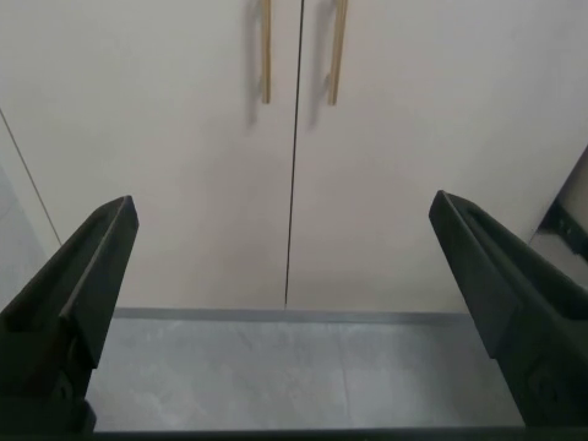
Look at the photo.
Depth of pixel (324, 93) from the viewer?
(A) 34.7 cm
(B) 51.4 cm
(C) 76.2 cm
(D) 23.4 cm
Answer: (B) 51.4 cm
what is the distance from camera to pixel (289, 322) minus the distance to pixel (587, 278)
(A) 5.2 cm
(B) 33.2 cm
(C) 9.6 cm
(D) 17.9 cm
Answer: (D) 17.9 cm
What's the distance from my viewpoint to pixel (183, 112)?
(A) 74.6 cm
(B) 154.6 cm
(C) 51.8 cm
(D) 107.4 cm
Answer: (C) 51.8 cm
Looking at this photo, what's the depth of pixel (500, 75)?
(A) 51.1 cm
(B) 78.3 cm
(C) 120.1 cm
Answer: (A) 51.1 cm
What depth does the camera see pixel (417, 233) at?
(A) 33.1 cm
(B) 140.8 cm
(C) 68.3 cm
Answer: (C) 68.3 cm
